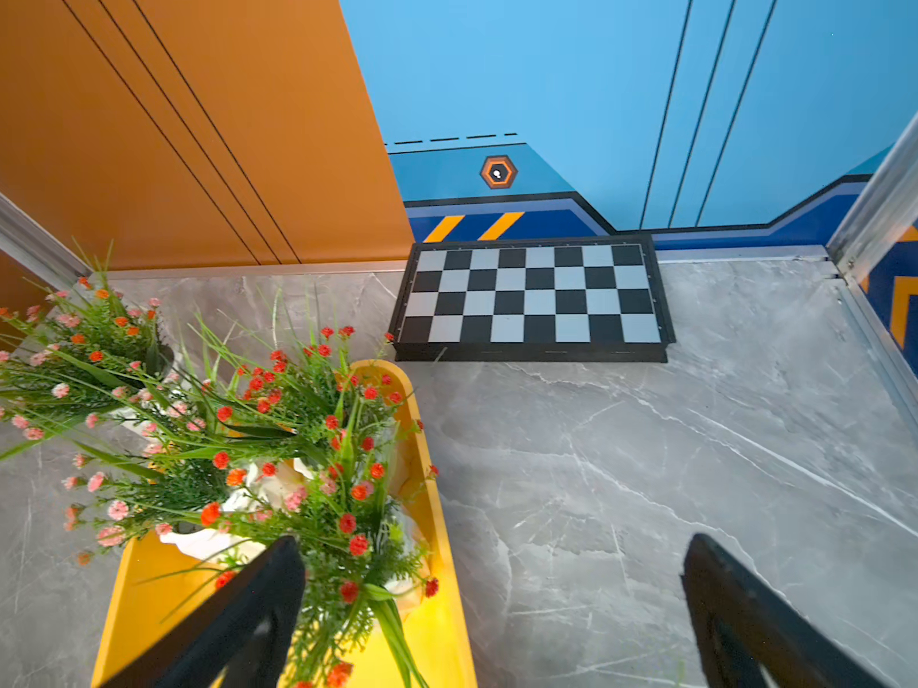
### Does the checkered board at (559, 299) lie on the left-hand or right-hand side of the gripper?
right

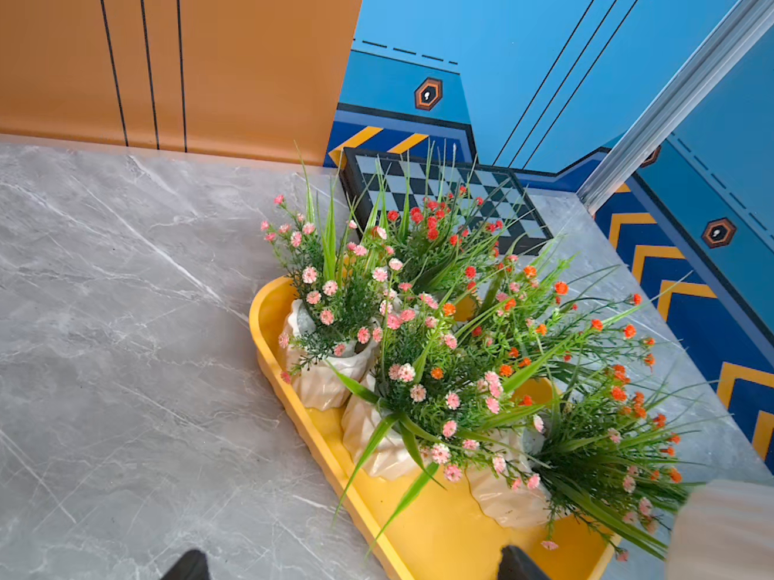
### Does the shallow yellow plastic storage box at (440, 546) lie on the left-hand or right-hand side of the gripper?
right

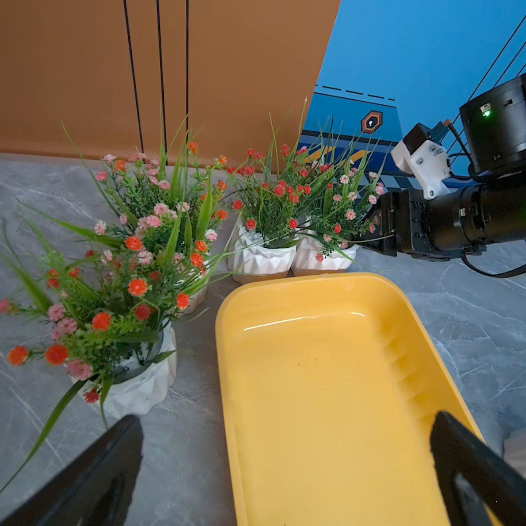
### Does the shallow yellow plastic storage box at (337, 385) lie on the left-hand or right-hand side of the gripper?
right

